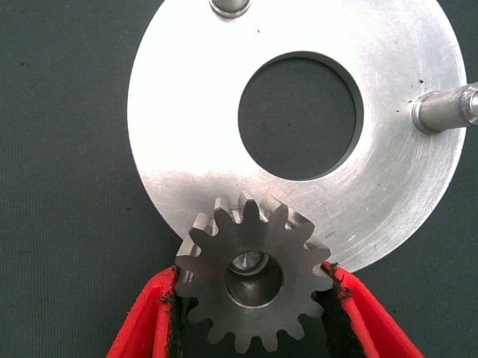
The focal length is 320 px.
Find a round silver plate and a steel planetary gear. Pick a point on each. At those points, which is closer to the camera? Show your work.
Round silver plate: at (394, 49), depth ≈ 12.5 cm
Steel planetary gear: at (233, 281), depth ≈ 8.8 cm
Comparison: 8.8 < 12.5
Closer: steel planetary gear
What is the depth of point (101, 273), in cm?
13.9
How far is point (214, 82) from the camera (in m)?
0.125
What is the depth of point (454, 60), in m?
0.126
